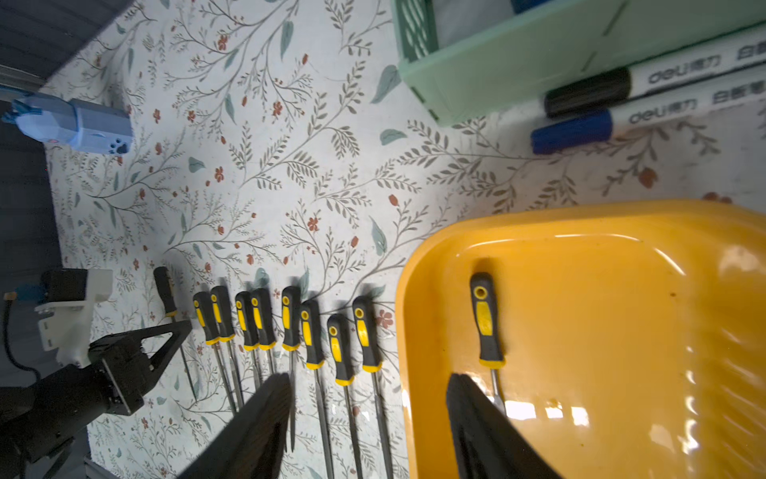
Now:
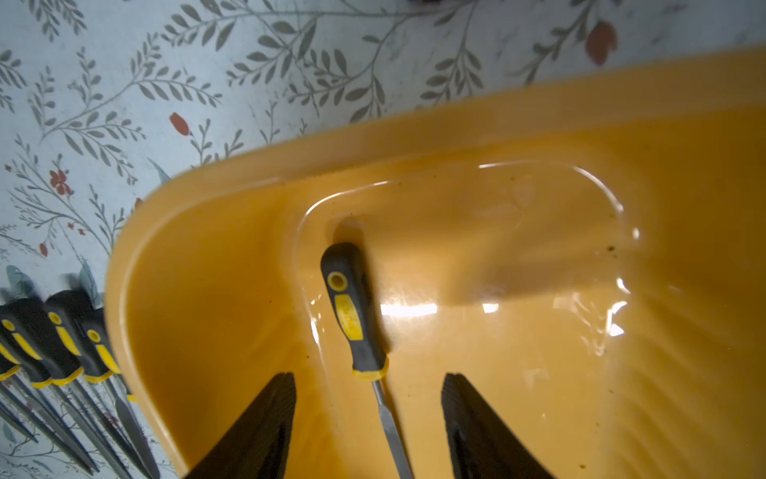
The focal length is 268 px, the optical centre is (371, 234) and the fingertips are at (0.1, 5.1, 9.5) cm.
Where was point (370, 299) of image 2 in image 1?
[498, 310]
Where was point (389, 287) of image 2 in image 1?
[510, 305]
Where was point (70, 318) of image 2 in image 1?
[293, 302]
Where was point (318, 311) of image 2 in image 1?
[460, 315]
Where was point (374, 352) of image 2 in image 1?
[497, 347]
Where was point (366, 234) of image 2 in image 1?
[498, 270]
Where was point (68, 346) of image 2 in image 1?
[283, 321]
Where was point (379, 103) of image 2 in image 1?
[512, 198]
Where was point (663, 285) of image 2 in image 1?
[713, 320]
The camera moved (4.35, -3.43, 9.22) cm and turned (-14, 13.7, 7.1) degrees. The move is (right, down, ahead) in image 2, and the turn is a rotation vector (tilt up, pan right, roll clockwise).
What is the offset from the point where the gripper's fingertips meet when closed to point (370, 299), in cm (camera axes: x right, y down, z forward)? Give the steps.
Same point in image 1: (498, 310)
Lens distortion: small
Corrected for the turn = (498, 310) rotated by (14, -13.7, -7.1) degrees = (427, 229)
Parallax in y = 229 − 299 = -70 px
Pixels from centre = 229 − 234 = -5 px
Depth = (focal length × move down − pixels from centre × move ahead) ÷ parallax = (268 × (-3.43) − (-5) × 9.22) ÷ (-70) = (-919.24 − (-46.1)) ÷ (-70) = -873.14 ÷ (-70) = 12.5 cm
Right of the camera ≈ 0.0 cm
Down from the camera ≈ 2.8 cm
Offset = (right, down, depth) − fingertips = (0.0, 2.8, 12.5) − (0.1, 5.1, 9.5) = (-0.1, -2.3, 3.0) cm
Between the fingers? no
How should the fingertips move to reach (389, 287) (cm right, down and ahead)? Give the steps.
Same point in image 1: (510, 305)
Lens distortion: small
Corrected for the turn = (510, 305) rotated by (14, -13.7, -7.1) degrees = (437, 223)
Parallax in y = 223 − 287 = -64 px
Pixels from centre = 223 − 234 = -11 px
Depth = (focal length × move down − pixels from centre × move ahead) ÷ parallax = (268 × (-3.43) − (-11) × 9.22) ÷ (-64) = (-919.24 − (-101.42)) ÷ (-64) = -817.82 ÷ (-64) = 12.8 cm
Right of the camera ≈ 0.9 cm
Down from the camera ≈ 2.3 cm
Offset = (right, down, depth) − fingertips = (0.9, 2.3, 12.8) − (0.1, 5.1, 9.5) = (0.8, -2.8, 3.3) cm
Between the fingers? no
